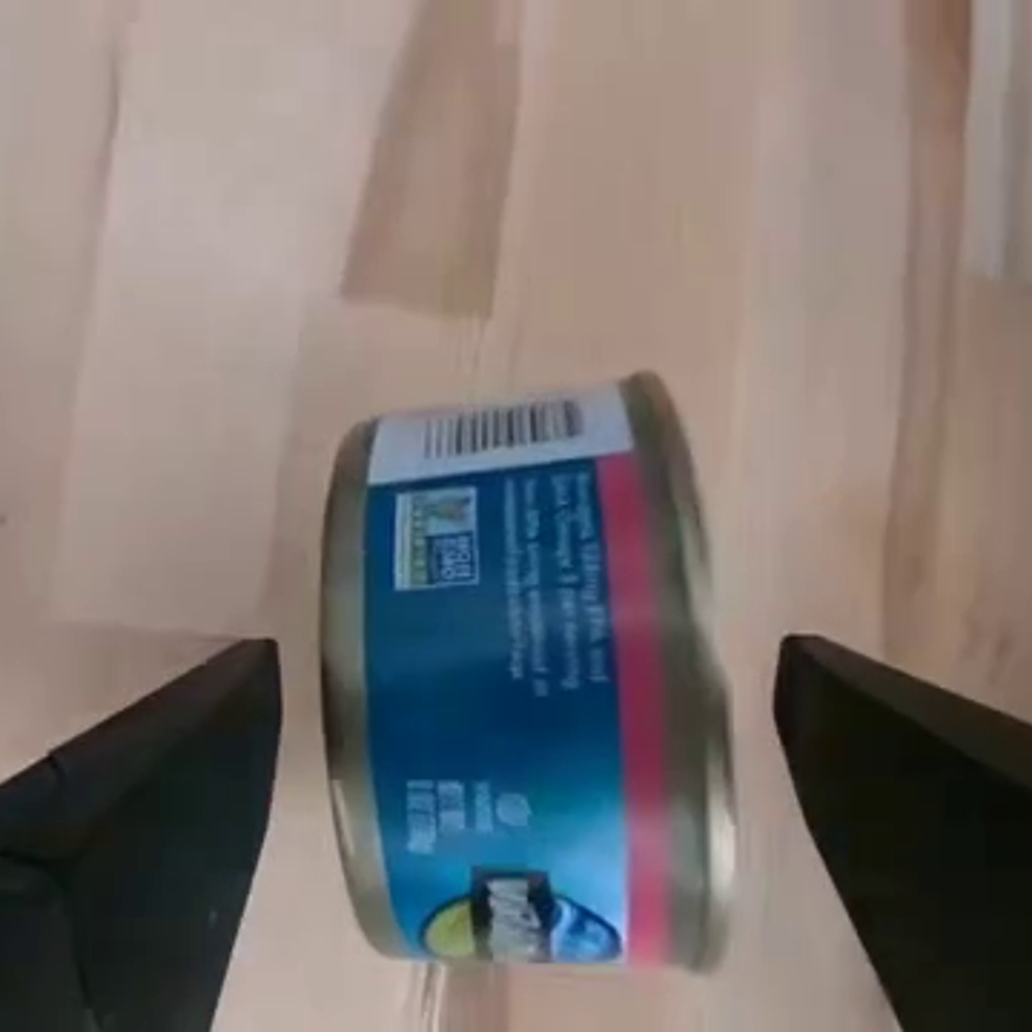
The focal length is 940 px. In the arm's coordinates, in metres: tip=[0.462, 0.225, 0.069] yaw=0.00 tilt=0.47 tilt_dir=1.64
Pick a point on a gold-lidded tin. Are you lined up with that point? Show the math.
Gold-lidded tin: at (523, 677)
Going straight down, the gripper lands at: (539, 679)
Offset right in the image ≈ -0.002 m
Offset up in the image ≈ 0.001 m
Image right, in the arm's axes = (cos(yaw), sin(yaw)) = (cos(0.00), sin(0.00)) = (1.000, 0.000)
Image up, in the arm's axes = (-sin(yaw), cos(yaw)) = (0.000, 1.000)
Move = offset right · image right + offset up · image up = -0.002 · (1.000, 0.000) + 0.001 · (0.000, 1.000) = (-0.002, 0.001) m
New position = tip + move = (0.462, 0.225) + (-0.002, 0.001) = (0.460, 0.226) m
Length of the move = √((-0.002)² + 0.001²) = 0.002 m
Lined up (within 0.02 m)? 0.002 < 0.02, so yes
